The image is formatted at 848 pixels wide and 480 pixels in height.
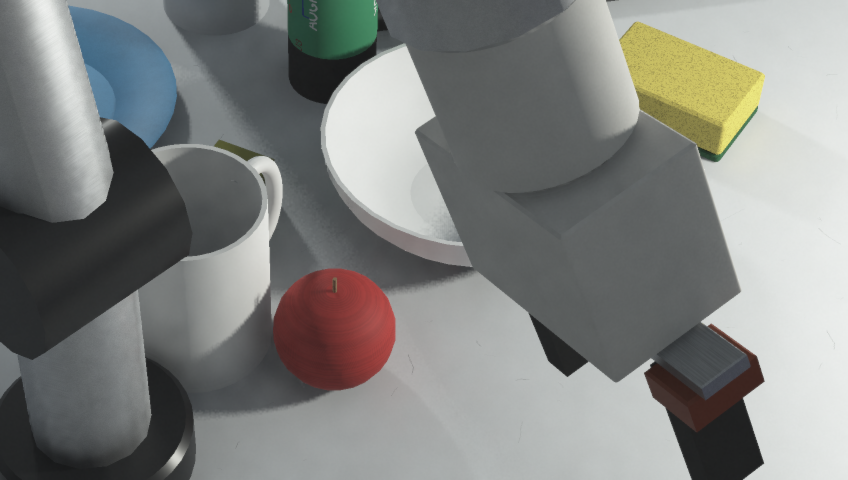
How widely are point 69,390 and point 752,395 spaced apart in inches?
15.85

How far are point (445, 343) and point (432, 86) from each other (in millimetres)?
592

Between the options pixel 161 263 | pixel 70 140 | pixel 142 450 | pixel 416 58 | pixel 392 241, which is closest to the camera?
pixel 416 58

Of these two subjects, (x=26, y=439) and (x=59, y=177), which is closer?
(x=59, y=177)

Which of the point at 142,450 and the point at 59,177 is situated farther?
the point at 142,450

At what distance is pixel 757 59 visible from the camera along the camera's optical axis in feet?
4.267

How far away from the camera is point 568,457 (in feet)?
3.451

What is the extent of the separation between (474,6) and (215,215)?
619mm

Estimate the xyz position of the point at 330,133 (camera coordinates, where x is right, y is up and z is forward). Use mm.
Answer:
(-59, 67, 1165)

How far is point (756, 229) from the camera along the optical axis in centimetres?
118.4

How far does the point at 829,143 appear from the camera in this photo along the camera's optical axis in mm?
1243

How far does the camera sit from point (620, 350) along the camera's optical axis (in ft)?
1.807

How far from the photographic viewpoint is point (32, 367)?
3.085 ft

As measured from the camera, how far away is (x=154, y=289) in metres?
1.012

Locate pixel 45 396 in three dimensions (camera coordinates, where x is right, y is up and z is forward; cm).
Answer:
(-19.5, -8.1, 95.1)

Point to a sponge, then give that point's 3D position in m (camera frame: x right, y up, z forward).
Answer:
(691,88), at (0.177, 0.100, 1.224)

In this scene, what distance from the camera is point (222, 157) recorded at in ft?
3.456

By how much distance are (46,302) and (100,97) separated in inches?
15.92
